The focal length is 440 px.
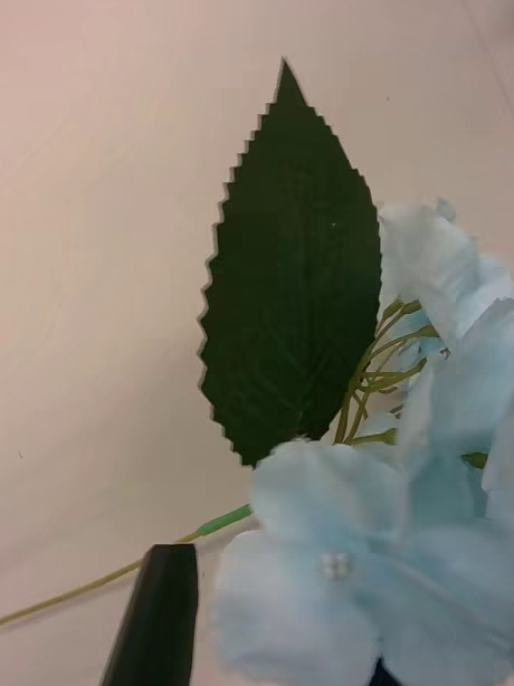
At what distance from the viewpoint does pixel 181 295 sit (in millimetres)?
207

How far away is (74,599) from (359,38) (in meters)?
0.302

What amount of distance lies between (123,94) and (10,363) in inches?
5.63

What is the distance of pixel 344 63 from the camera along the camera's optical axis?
194 millimetres

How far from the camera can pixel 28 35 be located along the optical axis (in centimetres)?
20.9

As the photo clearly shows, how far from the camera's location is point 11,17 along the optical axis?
0.210m

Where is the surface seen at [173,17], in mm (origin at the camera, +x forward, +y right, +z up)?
(201, -39, 153)

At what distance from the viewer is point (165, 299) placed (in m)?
0.208

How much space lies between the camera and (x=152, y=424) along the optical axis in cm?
21.2

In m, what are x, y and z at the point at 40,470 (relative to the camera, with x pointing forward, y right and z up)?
(0.220, -0.109, -0.065)

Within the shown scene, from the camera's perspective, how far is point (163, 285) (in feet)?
0.682

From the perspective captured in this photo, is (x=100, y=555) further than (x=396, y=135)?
Yes

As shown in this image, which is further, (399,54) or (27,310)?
(27,310)

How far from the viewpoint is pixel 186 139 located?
0.203 meters

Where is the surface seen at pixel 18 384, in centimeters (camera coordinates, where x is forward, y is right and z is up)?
(21.9, -12.0, -2.1)

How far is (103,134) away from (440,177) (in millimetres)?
158

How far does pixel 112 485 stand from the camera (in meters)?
0.216

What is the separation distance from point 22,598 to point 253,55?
11.46 inches

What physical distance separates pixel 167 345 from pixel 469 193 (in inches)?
6.03

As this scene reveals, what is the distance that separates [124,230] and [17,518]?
0.156 meters

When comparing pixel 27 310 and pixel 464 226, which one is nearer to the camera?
pixel 464 226
